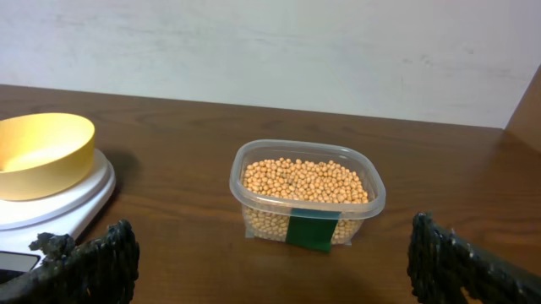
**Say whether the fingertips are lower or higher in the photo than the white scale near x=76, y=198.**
The fingertips are lower in the photo.

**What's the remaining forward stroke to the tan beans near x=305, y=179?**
Something like 19.8cm.

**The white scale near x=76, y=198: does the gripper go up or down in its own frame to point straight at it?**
The gripper should go down.

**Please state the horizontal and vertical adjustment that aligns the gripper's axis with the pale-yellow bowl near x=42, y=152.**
Go 26.9cm to the left and 6.5cm down.

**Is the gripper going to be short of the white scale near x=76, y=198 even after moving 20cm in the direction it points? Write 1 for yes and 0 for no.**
0

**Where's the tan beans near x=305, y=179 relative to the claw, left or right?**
I'm going with right.

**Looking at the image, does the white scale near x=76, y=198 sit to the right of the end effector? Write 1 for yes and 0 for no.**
0

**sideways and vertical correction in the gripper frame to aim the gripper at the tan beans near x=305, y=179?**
It's 4.1cm to the right and 8.7cm down.

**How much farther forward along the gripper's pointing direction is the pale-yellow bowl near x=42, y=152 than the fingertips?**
I'd say 21.9cm.

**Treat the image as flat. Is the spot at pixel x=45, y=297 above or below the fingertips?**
The spot at pixel x=45, y=297 appears below the fingertips in the image.

